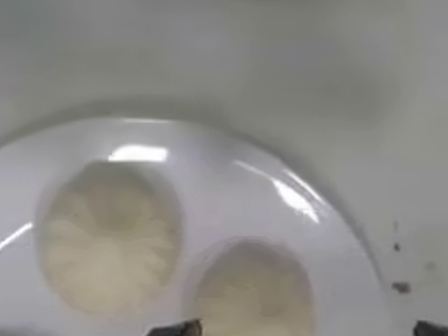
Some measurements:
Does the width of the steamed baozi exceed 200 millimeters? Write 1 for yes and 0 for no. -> 0
